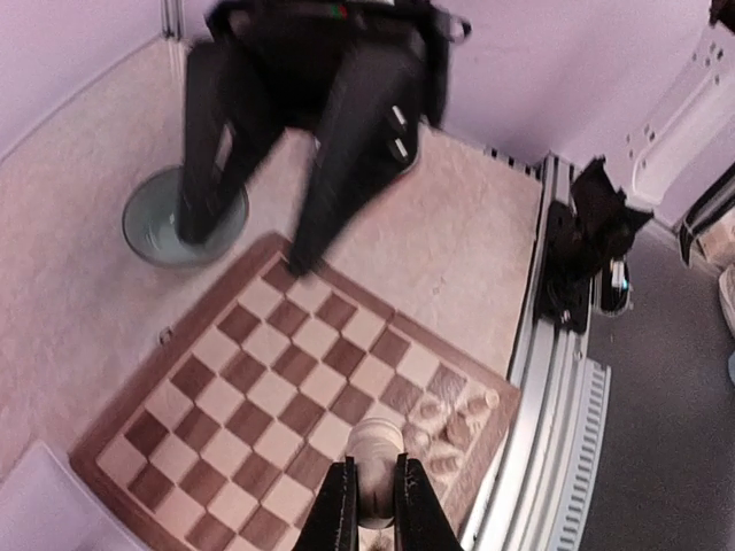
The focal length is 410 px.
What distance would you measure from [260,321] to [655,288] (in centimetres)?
53.1

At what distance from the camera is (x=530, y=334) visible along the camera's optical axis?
0.415 metres

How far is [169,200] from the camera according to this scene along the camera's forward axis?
0.362 meters

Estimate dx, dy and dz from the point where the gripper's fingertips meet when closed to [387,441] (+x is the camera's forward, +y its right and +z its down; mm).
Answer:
(10, 4, -6)

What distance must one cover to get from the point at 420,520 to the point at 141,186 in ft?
1.247

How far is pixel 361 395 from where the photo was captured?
32.3 cm

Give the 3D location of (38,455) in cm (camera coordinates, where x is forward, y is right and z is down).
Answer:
(25.1, -29.4, 15.9)

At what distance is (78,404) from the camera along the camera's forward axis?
286mm

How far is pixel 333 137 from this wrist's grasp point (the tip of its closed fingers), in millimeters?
94

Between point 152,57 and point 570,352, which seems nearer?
point 570,352

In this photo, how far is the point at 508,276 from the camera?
450 mm

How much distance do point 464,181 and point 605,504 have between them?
0.425 m

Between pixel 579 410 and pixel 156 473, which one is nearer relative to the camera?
pixel 156 473

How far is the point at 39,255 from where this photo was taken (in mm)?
345

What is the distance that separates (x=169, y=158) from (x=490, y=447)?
473 millimetres

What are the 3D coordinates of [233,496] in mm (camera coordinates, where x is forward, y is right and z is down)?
(262, -101, 165)

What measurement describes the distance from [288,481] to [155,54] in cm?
67.6

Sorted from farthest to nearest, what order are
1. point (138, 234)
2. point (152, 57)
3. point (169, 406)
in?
point (152, 57) > point (138, 234) > point (169, 406)

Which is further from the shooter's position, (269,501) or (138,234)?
(138,234)

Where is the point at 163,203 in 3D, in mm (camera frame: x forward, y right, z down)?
(358, -200, -71)

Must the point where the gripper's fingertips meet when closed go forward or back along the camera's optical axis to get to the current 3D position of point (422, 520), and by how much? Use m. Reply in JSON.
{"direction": "back", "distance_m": 0.029}

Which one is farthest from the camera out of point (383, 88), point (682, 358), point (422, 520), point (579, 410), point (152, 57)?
point (152, 57)

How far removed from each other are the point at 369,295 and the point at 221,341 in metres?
0.139

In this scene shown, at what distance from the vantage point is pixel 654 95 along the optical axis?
1.450 feet

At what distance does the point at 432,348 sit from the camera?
35.7 cm

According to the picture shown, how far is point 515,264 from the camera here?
0.460m

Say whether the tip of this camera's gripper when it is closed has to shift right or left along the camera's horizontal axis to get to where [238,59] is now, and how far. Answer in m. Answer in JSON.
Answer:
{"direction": "left", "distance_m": 0.049}
